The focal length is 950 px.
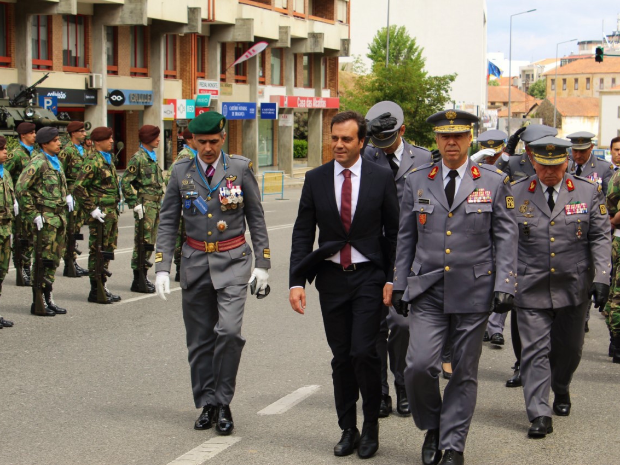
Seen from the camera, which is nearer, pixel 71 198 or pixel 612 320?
pixel 612 320

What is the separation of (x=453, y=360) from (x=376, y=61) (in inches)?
2879

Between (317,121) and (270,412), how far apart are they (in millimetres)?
49528

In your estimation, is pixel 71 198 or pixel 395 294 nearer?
pixel 395 294

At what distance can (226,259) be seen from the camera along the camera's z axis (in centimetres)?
656

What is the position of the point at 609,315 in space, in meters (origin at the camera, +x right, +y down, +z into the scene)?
(2.82, 0.79, 9.02)

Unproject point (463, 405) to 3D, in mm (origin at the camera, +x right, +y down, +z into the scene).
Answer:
(913, 1028, 5686)

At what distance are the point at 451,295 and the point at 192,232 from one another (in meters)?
1.95

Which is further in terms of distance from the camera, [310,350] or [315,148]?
[315,148]

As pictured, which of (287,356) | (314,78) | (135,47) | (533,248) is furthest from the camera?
(314,78)

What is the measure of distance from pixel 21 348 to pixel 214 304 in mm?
3231

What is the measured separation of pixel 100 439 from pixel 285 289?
6.83m

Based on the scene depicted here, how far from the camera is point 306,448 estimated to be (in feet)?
19.9

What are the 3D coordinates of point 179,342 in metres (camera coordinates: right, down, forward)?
(-1.28, 1.08, 9.37)

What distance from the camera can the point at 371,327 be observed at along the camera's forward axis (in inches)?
231

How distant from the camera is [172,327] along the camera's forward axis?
1009 centimetres

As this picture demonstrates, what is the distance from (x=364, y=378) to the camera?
584 cm

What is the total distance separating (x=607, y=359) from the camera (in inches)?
357

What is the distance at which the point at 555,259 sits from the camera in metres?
6.91

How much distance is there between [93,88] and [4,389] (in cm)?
2872

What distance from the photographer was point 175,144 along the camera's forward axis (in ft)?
143

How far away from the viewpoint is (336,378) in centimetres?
593

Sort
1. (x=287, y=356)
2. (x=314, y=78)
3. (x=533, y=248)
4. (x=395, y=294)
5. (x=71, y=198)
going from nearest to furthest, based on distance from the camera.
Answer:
(x=395, y=294), (x=533, y=248), (x=287, y=356), (x=71, y=198), (x=314, y=78)
